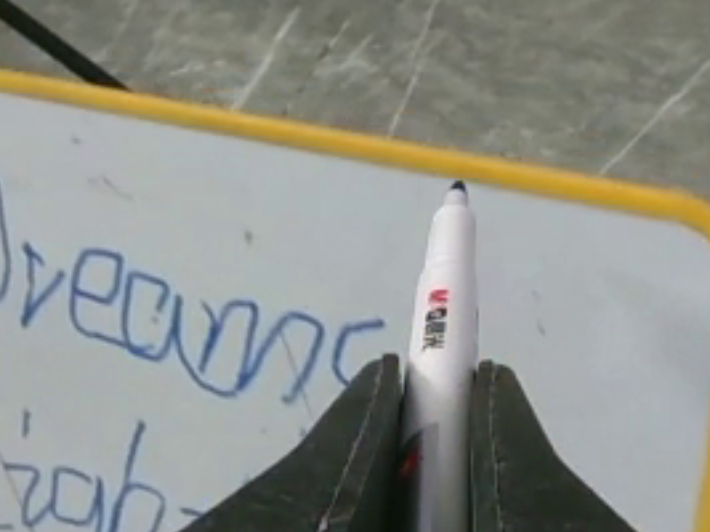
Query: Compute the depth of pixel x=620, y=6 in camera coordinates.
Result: The scene depth at pixel x=620, y=6 is 0.681 metres.
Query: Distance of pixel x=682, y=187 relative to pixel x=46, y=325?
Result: Straight-line distance, pixel x=46, y=325 to pixel x=682, y=187: 0.393 metres.
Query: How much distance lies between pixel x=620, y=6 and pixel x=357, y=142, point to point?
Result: From pixel x=620, y=6 to pixel x=357, y=142 it is 0.468 metres.
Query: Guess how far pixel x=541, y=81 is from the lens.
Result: From the lens, pixel x=541, y=81 is about 0.665 metres away.
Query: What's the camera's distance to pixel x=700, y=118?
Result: The camera's distance to pixel x=700, y=118 comes out to 0.622 metres.
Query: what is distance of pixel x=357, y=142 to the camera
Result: The scene depth at pixel x=357, y=142 is 0.271 metres.
